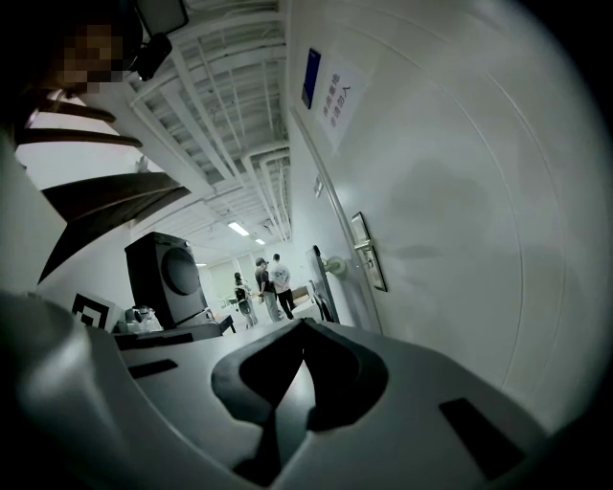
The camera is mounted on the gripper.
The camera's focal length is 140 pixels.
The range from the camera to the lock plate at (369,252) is 539 mm.
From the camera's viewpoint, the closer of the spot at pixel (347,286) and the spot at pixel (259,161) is the spot at pixel (347,286).
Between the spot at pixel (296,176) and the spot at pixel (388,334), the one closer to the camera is the spot at pixel (388,334).
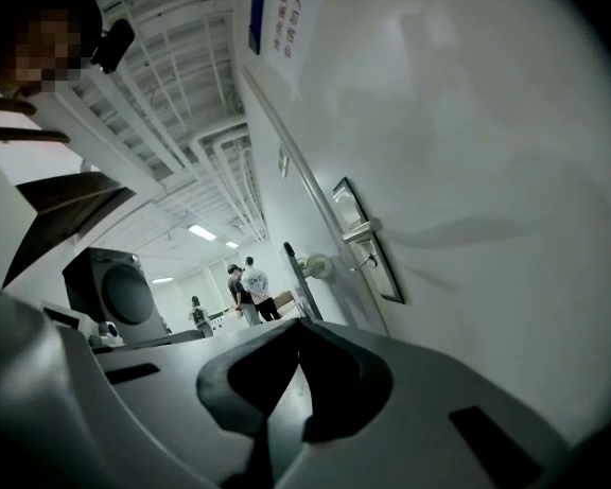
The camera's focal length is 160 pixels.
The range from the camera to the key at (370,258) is 370 mm.
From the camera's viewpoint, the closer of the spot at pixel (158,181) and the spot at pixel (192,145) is the spot at pixel (192,145).
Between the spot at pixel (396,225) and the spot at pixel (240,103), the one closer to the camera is the spot at pixel (396,225).
